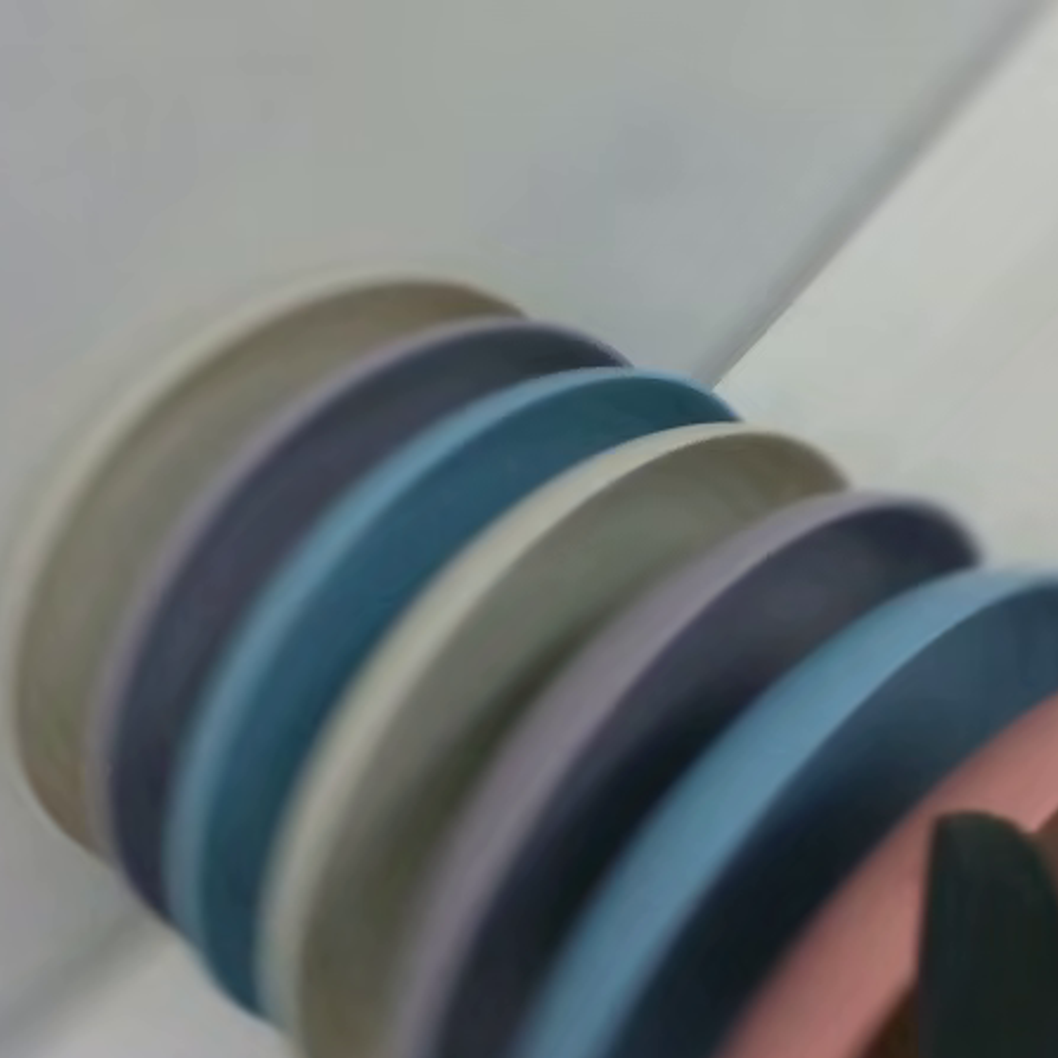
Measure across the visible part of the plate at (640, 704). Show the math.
Actual span ≈ 14.7 cm
Edges: (402, 1034), (871, 495)
Span in the image = √((871 − 402)² + (1034 − 495)²) = 714 px
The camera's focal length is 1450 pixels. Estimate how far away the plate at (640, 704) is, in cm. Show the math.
Depth = focal length × actual span / span in the image = 1450 × 14.7 / 714 = 29.9 cm
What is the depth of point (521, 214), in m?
0.41
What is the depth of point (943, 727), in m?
0.29
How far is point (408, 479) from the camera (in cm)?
31.1
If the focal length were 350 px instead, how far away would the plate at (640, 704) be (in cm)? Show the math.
Depth = focal length × actual span / span in the image = 350 × 14.7 / 714 = 7.2 cm
